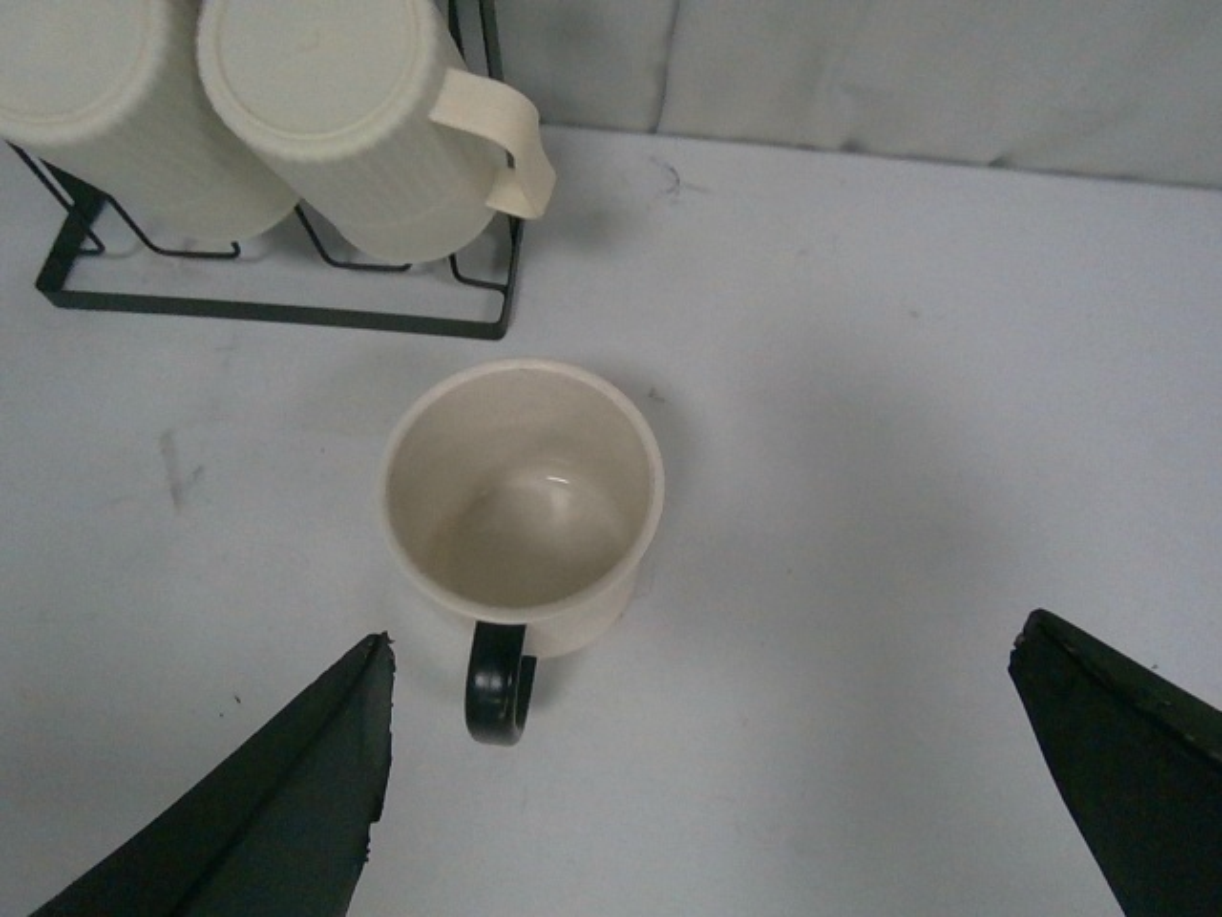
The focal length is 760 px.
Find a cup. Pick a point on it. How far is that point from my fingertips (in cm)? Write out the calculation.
Where the fingertips would meet: at (671, 638), depth ≈ 10.0 cm
Cup: at (524, 467), depth ≈ 34.3 cm
Forward = object depth − fingertip depth = 34.3 − 10.0 = 24.3 cm
Right of the fingertips ≈ -4.7 cm
Down from the fingertips ≈ -2.3 cm
Straight-line distance = √(forward² + right² + down²) = √(24.3² + (-4.7)² + (-2.3)²) = 24.9 cm
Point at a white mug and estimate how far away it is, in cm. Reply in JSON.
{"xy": [104, 100], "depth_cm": 22.4}
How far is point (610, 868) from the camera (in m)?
0.28
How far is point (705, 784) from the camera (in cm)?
29.1
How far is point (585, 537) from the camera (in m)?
0.33
